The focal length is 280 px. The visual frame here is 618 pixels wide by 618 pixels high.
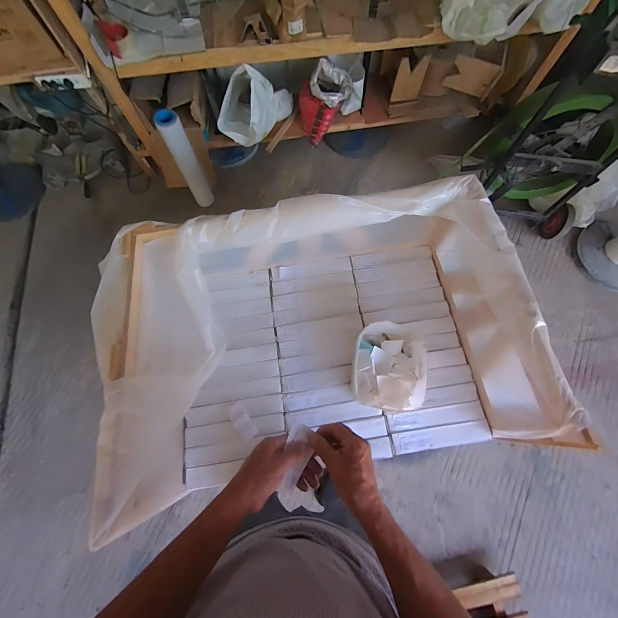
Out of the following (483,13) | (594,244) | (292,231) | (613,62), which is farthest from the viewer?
(594,244)

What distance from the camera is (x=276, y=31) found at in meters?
1.22

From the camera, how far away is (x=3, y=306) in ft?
5.44

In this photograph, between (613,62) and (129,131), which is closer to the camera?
(613,62)

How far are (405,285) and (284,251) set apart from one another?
0.48 m

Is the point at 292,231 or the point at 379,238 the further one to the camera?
the point at 379,238

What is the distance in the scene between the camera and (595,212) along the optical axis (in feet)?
5.43

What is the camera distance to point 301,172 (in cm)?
182.5

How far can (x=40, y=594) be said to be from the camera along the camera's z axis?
126.2 cm

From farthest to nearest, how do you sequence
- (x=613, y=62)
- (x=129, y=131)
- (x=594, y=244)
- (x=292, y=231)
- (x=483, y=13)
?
(x=594, y=244), (x=129, y=131), (x=483, y=13), (x=613, y=62), (x=292, y=231)

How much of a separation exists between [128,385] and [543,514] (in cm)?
176.5

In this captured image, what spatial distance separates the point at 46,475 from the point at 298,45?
2351mm

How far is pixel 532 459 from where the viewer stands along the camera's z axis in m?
1.33

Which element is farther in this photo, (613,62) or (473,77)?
(473,77)

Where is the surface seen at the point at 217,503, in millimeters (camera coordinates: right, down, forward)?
(-119, 253, 370)

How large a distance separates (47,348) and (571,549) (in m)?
2.66

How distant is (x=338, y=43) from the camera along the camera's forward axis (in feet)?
4.21

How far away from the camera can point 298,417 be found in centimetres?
93.5

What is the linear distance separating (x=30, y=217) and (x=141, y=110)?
3.450ft

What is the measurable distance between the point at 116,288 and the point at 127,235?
0.16 m

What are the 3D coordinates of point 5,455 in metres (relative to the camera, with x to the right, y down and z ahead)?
(-1.515, 0.731, 1.423)

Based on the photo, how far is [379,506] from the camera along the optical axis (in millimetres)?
376

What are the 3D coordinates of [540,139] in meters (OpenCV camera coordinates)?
(1.061, -0.775, 1.305)
